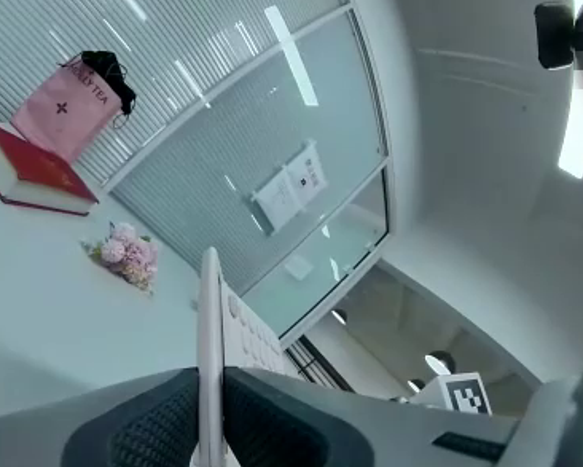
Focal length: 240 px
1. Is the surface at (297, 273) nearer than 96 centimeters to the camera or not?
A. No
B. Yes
A
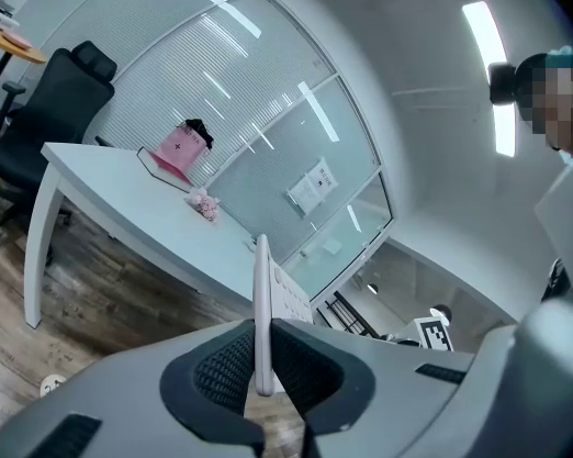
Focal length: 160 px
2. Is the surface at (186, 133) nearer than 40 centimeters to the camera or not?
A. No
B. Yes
A
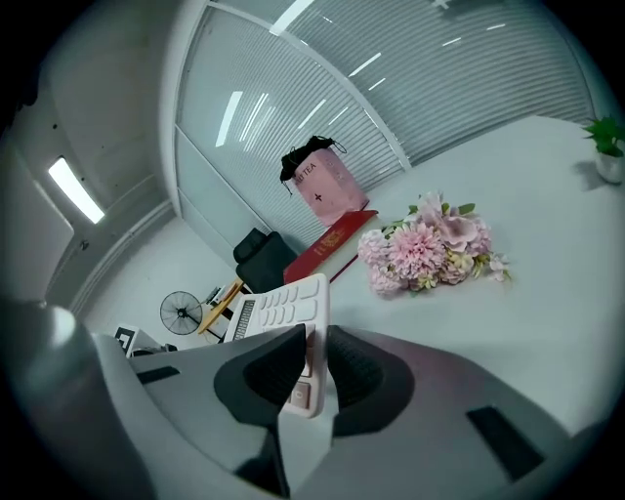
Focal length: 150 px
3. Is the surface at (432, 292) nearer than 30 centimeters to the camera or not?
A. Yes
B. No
A
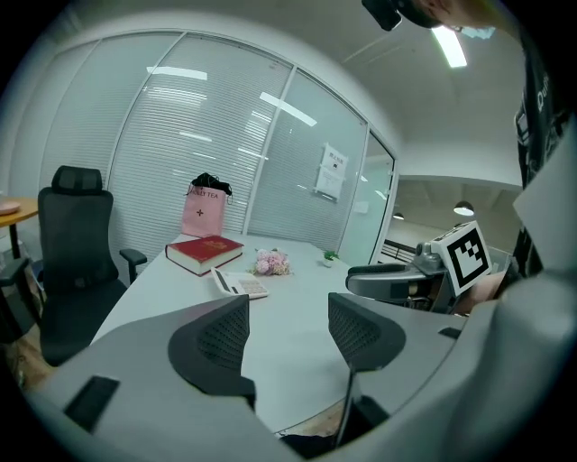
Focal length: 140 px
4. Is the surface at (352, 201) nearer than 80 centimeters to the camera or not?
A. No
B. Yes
A
